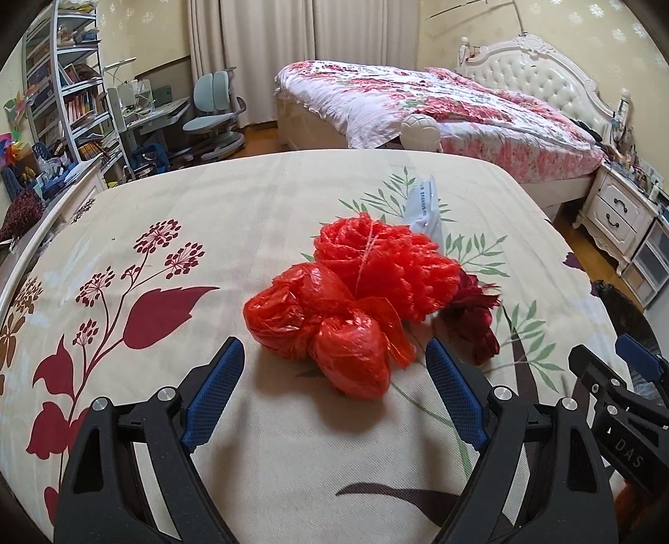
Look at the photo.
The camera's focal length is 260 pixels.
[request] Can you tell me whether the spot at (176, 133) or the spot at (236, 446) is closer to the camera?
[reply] spot at (236, 446)
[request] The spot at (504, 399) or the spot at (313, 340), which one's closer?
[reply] spot at (504, 399)
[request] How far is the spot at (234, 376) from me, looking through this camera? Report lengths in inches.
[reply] 4.1
